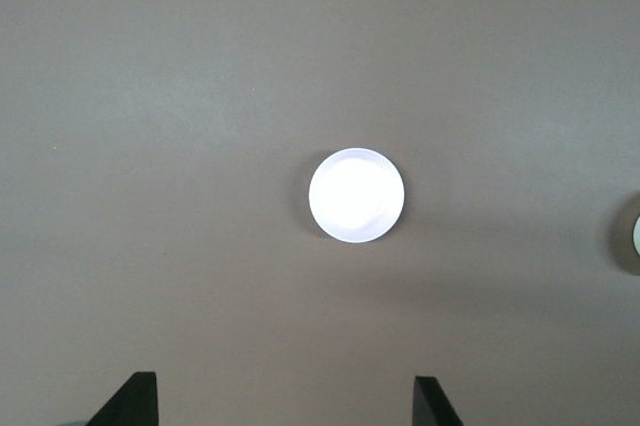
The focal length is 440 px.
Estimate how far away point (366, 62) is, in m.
0.563
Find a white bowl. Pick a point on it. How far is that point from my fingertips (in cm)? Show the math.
Where the fingertips would meet: pixel (286, 401), depth ≈ 16.4 cm
White bowl: pixel (356, 186), depth ≈ 57.2 cm
Forward = object depth − fingertip depth = 57.2 − 16.4 = 40.8 cm
Right of the fingertips ≈ 6.7 cm
Down from the fingertips ≈ -12.8 cm
Distance = √(forward² + right² + down²) = √(40.8² + 6.7² + (-12.8)²) = 43.3 cm
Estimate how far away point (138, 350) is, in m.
0.647
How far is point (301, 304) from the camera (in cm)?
62.5
